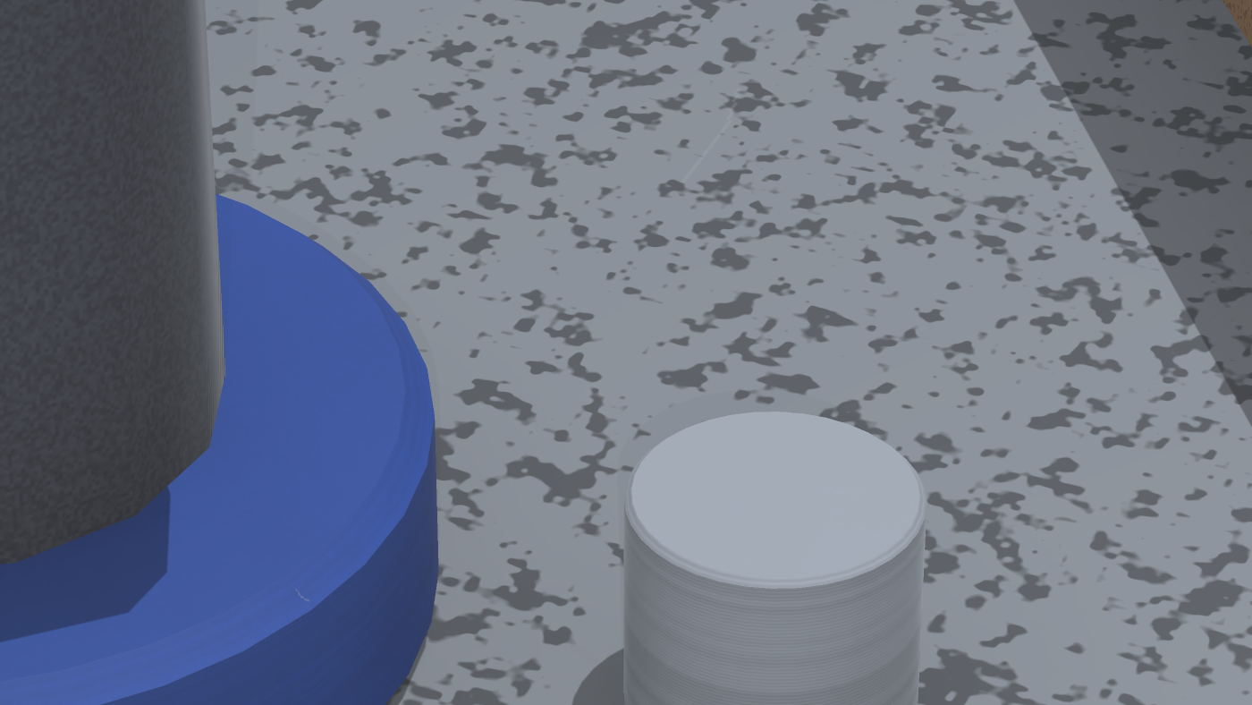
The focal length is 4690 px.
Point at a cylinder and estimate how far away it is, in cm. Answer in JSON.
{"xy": [773, 566], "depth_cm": 62.1}
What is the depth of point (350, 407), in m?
0.653
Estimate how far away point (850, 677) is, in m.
0.630
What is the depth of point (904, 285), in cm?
74.4
